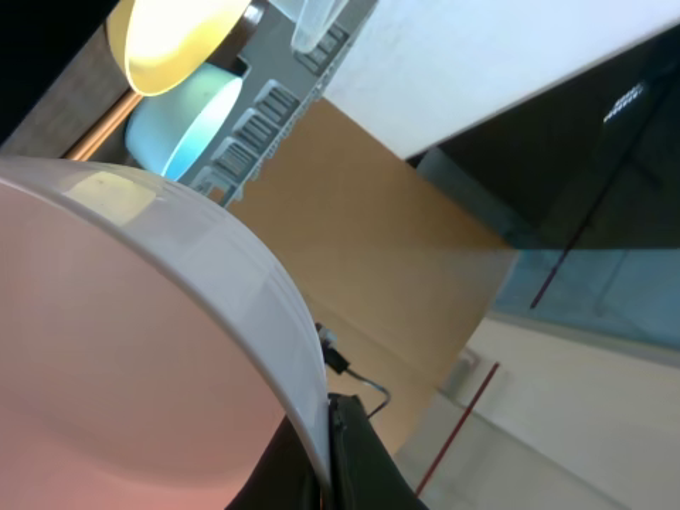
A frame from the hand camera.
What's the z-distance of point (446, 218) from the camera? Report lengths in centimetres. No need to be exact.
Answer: 118
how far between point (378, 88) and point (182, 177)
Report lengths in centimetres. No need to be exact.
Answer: 60
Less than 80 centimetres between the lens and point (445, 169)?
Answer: No
